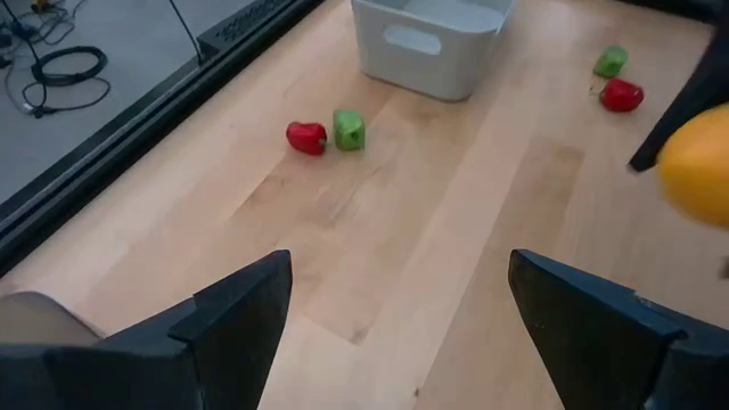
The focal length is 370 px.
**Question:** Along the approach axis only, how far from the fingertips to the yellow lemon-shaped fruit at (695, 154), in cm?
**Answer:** ~4.0cm

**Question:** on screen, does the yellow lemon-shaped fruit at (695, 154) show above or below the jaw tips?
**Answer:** above

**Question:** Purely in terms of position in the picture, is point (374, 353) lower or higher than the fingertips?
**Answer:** lower

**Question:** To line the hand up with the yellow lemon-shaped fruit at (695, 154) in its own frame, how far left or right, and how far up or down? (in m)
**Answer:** 0.113m to the right, 0.028m up

